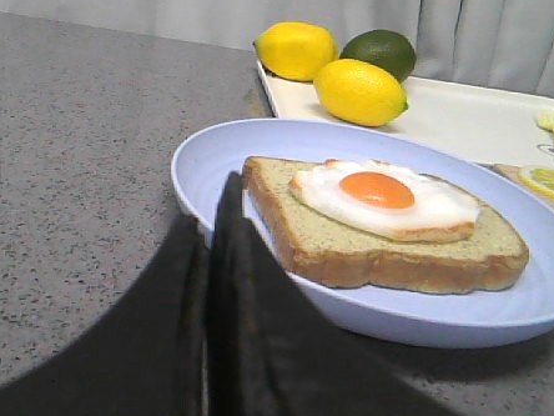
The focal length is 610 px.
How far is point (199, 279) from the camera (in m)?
0.106
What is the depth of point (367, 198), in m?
0.321
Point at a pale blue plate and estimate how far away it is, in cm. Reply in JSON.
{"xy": [220, 161], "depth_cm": 38.6}
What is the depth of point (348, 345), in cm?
7.6
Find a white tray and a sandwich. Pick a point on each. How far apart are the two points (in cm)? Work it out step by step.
White tray: pixel (456, 104), depth ≈ 67.8 cm
Sandwich: pixel (388, 224), depth ≈ 30.8 cm
Offset across the image ≈ 19.0 cm
Depth offset = 67.8 − 30.8 = 37.0 cm
Straight-line distance = √(offset across the image² + depth offset²) = √(19.0² + 37.0²) = 41.6 cm
